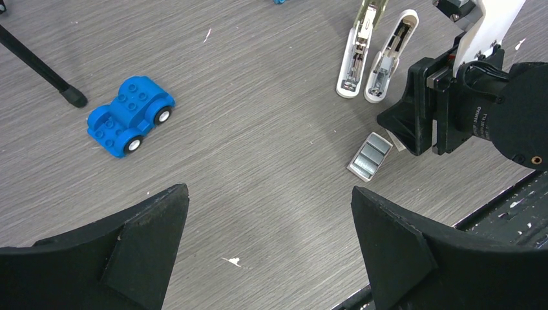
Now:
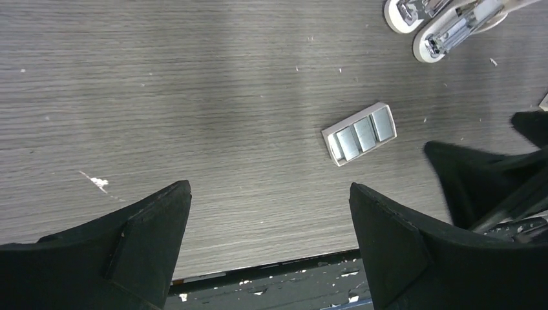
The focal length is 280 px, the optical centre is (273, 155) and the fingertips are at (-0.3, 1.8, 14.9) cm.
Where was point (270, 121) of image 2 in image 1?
[313, 177]
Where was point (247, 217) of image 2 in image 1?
[334, 247]
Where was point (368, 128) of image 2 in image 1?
[371, 150]
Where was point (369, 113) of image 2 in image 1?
[366, 141]
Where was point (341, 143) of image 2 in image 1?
[361, 166]
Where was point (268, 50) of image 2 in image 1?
[291, 141]
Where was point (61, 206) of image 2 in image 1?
[218, 288]
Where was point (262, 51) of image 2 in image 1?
[289, 143]
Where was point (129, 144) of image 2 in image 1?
[242, 228]
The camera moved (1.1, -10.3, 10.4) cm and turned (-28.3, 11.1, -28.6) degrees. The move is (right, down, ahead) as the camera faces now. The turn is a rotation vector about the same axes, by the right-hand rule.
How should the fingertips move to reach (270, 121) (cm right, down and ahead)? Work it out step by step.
In image 1: (313, 177)
Lens distortion: small
Corrected for the turn = (313, 177) rotated by (28.3, -11.1, 28.6) degrees = (280, 42)
Parallax in y = 42 - 121 = -79 px
Pixels from centre = 42 - 155 = -113 px
Depth = (focal length · move down - pixels from centre · move ahead) / parallax = (280 · (-10.3) - (-113) · 10.4) / (-79) = (-2884 - (-1175.2)) / (-79) = -1708.8 / (-79) = 21.6 cm
Right of the camera = (x - centre x) · depth / focal length = (270 - 273) · 21.6 / 280 = -0.2 cm
Down from the camera = (y - centre y) · depth / focal length = (121 - 155) · 21.6 / 280 = -2.6 cm
Offset = (right, down, depth) - fingertips = (-0.2, -2.6, 21.6) - (-0.3, 1.8, 14.9) = (0.1, -4.4, 6.7) cm
Between the fingers? no
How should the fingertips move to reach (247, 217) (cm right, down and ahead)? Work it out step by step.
In image 1: (334, 247)
Lens distortion: small
Corrected for the turn = (334, 247) rotated by (28.3, -11.1, 28.6) degrees = (263, 114)
Parallax in y = 114 - 217 = -103 px
Pixels from centre = 114 - 155 = -41 px
Depth = (focal length · move down - pixels from centre · move ahead) / parallax = (280 · (-10.3) - (-41) · 10.4) / (-103) = (-2884 - (-426.4)) / (-103) = -2457.6 / (-103) = 23.9 cm
Right of the camera = (x - centre x) · depth / focal length = (247 - 273) · 23.9 / 280 = -2.2 cm
Down from the camera = (y - centre y) · depth / focal length = (217 - 155) · 23.9 / 280 = 5.3 cm
Offset = (right, down, depth) - fingertips = (-2.2, 5.3, 23.9) - (-0.3, 1.8, 14.9) = (-1.9, 3.5, 9.0) cm
Between the fingers? no
